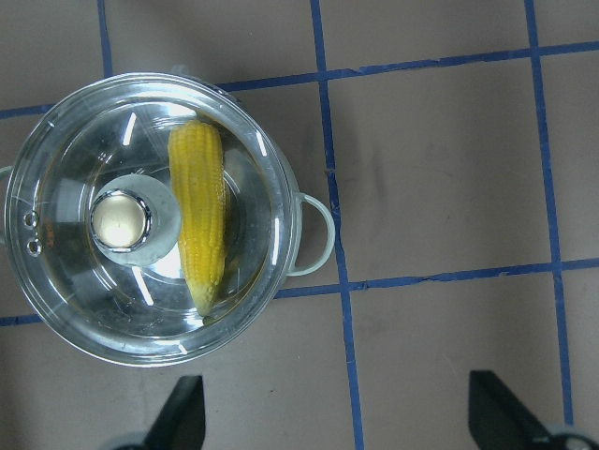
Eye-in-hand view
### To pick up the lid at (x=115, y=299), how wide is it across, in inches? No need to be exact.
That'd be about 9 in.

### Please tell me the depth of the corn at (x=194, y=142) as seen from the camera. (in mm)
The corn at (x=194, y=142) sits about 387 mm away.

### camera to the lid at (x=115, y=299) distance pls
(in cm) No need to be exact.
Roughly 41 cm from the viewpoint.

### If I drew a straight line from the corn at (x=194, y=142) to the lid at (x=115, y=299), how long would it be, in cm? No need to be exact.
Estimated: 17 cm.

